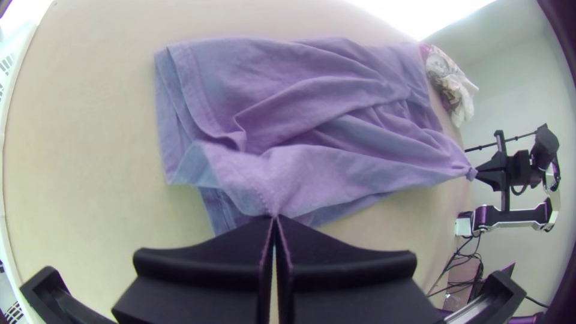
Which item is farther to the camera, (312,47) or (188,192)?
(312,47)

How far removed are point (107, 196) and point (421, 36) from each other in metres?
1.39

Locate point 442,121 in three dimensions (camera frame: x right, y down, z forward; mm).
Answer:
(522, -138, 471)

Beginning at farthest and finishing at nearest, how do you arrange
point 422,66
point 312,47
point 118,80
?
point 422,66
point 312,47
point 118,80

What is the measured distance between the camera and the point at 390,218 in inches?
11.12

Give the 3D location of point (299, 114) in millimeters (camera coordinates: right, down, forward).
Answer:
(28, -57, 220)

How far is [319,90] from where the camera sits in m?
0.23

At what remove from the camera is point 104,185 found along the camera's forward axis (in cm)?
14.3

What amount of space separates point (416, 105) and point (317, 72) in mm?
266

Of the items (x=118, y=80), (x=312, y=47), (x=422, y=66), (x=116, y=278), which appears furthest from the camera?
(x=422, y=66)

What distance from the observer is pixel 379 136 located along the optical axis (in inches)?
10.05

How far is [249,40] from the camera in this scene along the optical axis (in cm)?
20.2

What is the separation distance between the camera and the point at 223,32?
0.22m

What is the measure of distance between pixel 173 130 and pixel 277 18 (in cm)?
23.1

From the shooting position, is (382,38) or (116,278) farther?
(382,38)

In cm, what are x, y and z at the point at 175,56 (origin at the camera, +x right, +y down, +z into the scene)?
(-10.0, -11.3, 17.3)

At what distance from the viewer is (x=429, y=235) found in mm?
341

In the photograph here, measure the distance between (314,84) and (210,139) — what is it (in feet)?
0.45

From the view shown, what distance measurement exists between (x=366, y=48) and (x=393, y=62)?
84 millimetres

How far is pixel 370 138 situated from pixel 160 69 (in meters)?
0.27

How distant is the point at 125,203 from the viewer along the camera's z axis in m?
0.15

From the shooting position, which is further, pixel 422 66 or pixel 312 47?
pixel 422 66

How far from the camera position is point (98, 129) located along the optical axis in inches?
5.72
